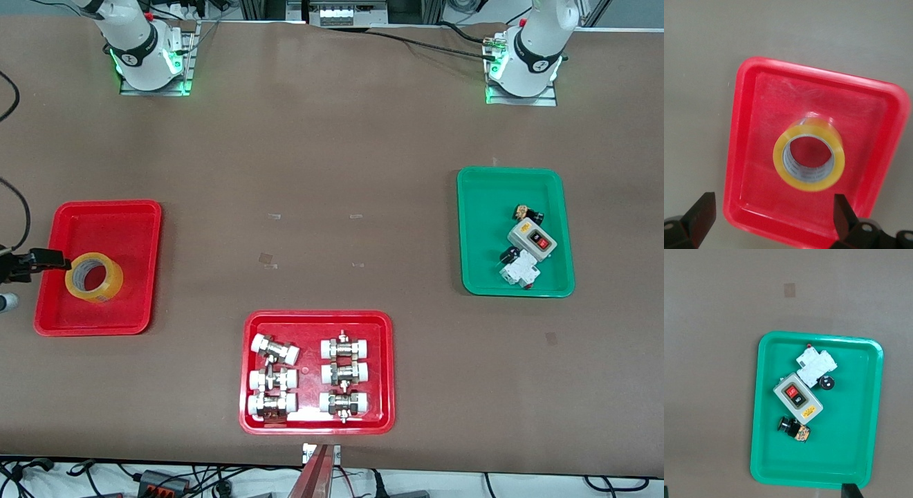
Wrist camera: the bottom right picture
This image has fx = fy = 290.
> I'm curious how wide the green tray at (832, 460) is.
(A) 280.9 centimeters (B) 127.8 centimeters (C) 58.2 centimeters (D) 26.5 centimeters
D
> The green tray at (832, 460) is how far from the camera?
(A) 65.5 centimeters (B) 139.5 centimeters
A
